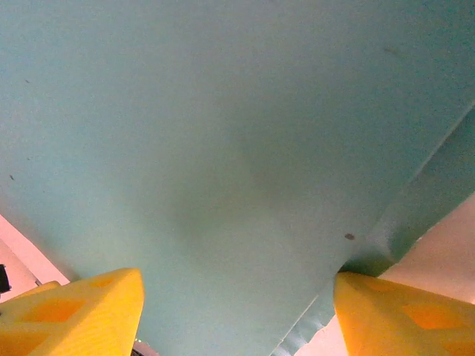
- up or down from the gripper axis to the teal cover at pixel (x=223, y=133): up
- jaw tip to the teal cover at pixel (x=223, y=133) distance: 4.8cm
